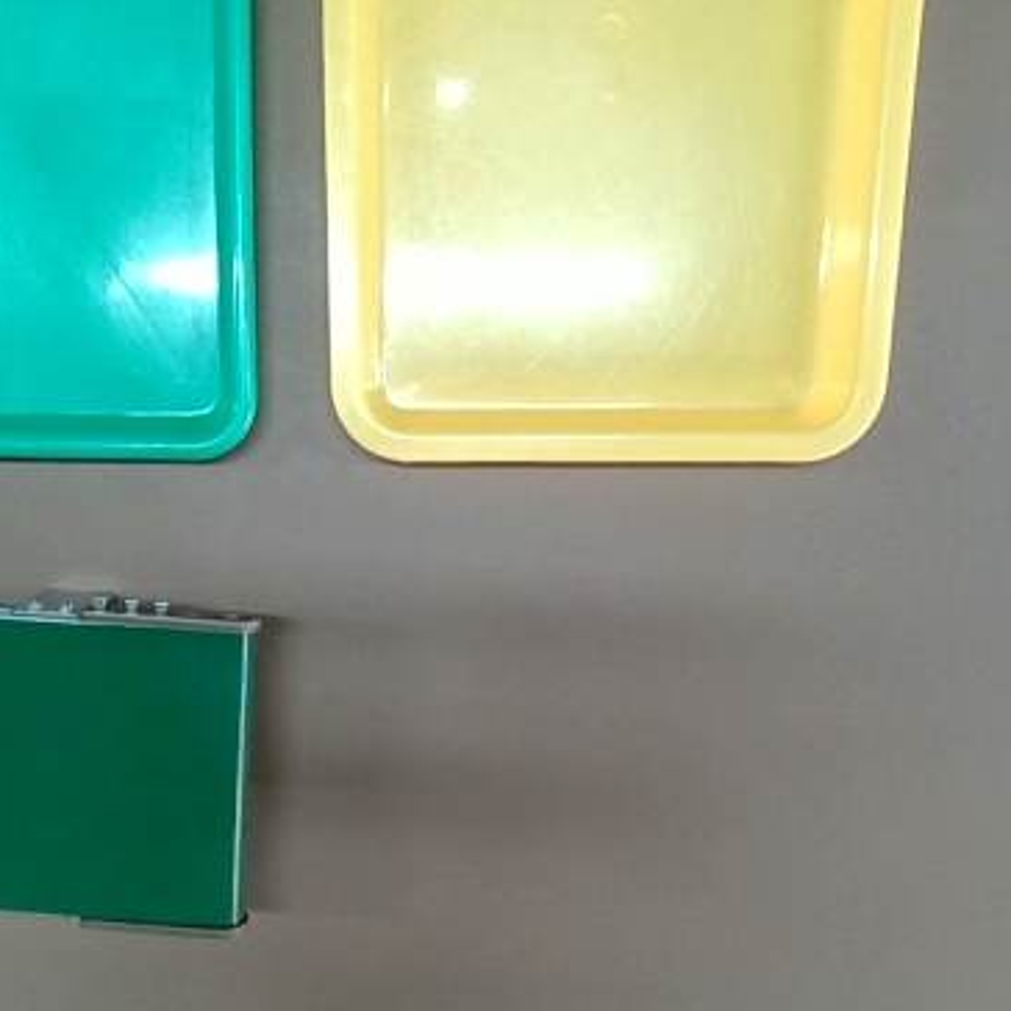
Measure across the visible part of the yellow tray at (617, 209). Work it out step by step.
Real span ≈ 26.5 cm
Opposite edges: (331, 229), (898, 229)
Span in the image = 898 - 331 = 567 px
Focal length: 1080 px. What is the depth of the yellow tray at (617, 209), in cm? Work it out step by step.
Depth = focal length × real span / span in the image = 1080 × 26.5 / 567 = 50.5 cm
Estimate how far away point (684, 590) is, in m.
0.556
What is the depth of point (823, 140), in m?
0.506
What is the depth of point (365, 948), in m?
0.605
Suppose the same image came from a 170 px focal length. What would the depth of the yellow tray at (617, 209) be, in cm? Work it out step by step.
Depth = focal length × real span / span in the image = 170 × 26.5 / 567 = 7.9 cm
